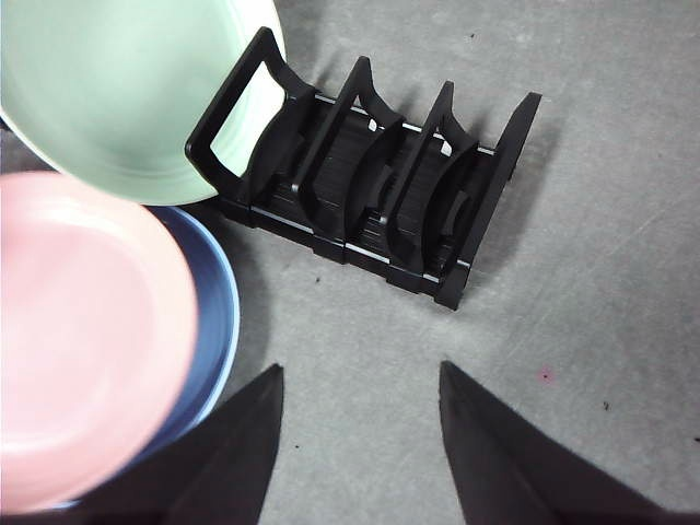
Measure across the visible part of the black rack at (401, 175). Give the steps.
Physical size ≈ 17.9 cm
Edge pixels: (220, 90), (495, 202)
Apparent size = sqrt((495 - 220)^2 + (202 - 90)^2) = 297 px
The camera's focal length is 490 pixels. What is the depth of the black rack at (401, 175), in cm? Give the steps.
Depth = focal length * physical size / apparent size = 490 * 17.9 / 297 = 29.5 cm
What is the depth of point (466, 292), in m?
0.328
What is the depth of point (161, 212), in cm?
34.1
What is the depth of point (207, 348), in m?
0.323
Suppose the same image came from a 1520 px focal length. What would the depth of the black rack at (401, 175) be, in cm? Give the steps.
Depth = focal length * physical size / apparent size = 1520 * 17.9 / 297 = 91.6 cm
